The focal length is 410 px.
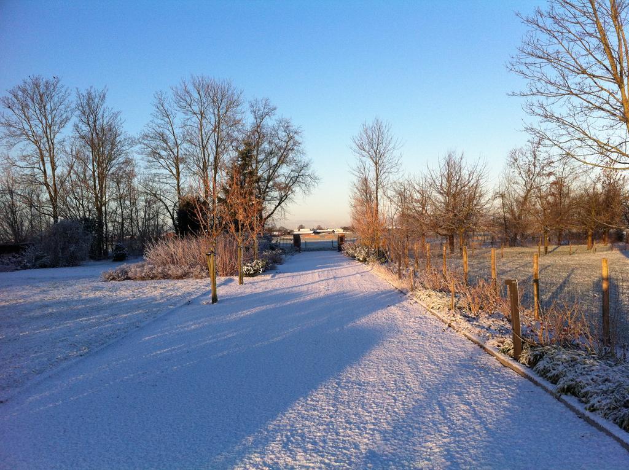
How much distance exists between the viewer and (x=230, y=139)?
112 ft

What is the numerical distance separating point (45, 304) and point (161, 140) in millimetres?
26857

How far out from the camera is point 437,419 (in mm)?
3785

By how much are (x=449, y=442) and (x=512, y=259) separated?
897 inches

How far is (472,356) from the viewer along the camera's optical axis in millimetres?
5660

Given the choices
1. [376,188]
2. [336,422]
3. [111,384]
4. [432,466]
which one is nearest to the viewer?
[432,466]

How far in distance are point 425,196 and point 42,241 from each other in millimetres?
24006

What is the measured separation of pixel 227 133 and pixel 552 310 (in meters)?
31.4

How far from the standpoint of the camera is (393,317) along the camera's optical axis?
854cm

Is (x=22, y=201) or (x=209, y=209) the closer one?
(x=209, y=209)

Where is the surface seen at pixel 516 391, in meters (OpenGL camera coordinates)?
(2.13, -1.65, -4.37)

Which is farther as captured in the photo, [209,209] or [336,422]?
[209,209]

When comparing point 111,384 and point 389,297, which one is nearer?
point 111,384

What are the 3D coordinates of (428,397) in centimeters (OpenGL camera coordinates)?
(119, -169, -431)

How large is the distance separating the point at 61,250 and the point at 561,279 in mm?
26196

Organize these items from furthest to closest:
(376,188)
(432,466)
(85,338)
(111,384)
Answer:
1. (376,188)
2. (85,338)
3. (111,384)
4. (432,466)

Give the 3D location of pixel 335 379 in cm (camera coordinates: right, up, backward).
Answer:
(25, -174, -498)

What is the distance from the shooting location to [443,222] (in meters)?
27.3

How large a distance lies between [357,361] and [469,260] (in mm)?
20354

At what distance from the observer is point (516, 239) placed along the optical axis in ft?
131

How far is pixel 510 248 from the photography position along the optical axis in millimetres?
34500

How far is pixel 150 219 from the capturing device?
4150 centimetres

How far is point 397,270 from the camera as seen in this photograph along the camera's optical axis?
50.3 feet
